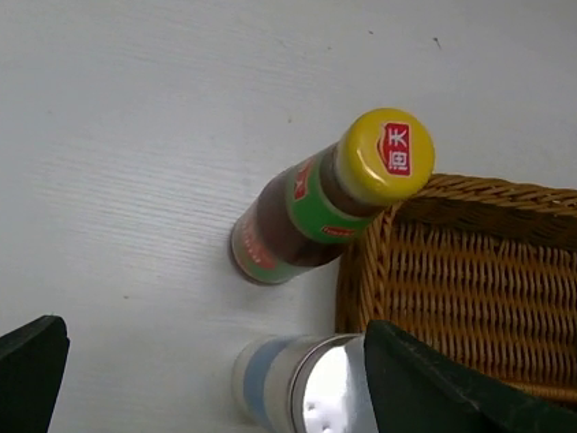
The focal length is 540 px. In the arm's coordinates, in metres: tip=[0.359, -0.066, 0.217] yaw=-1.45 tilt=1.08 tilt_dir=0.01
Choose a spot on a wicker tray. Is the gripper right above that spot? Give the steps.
Wicker tray: at (490, 268)
Spot straight below the gripper: (160, 352)
Offset right in the picture: about 0.234 m
Offset up in the picture: about 0.063 m
Picture right, in the arm's axes = (cos(yaw), sin(yaw)) = (cos(-1.45), sin(-1.45)) = (0.121, -0.993)
Picture up, in the arm's axes = (-sin(yaw), cos(yaw)) = (0.993, 0.121)
Move = offset right * picture right + offset up * picture up = 0.234 * (0.121, -0.993) + 0.063 * (0.993, 0.121) = (0.091, -0.225) m
New position = tip + move = (0.359, -0.066) + (0.091, -0.225) = (0.450, -0.291) m
Length of the move = sqrt(0.091^2 + (-0.225)^2) = 0.243 m
Lined up (within 0.02 m)? 0.243 >= 0.02, so no
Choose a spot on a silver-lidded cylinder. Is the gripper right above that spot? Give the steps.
Silver-lidded cylinder: at (301, 384)
Spot straight below the gripper: (160, 352)
Offset right in the picture: about 0.045 m
Offset up in the picture: about -0.016 m
Picture right, in the arm's axes = (cos(yaw), sin(yaw)) = (cos(-1.45), sin(-1.45)) = (0.121, -0.993)
Picture up, in the arm's axes = (-sin(yaw), cos(yaw)) = (0.993, 0.121)
Move = offset right * picture right + offset up * picture up = 0.045 * (0.121, -0.993) + (-0.016) * (0.993, 0.121) = (-0.010, -0.047) m
New position = tip + move = (0.359, -0.066) + (-0.010, -0.047) = (0.349, -0.113) m
Length of the move = sqrt((-0.010)^2 + (-0.047)^2) = 0.048 m
Lined up (within 0.02 m)? 0.048 >= 0.02, so no
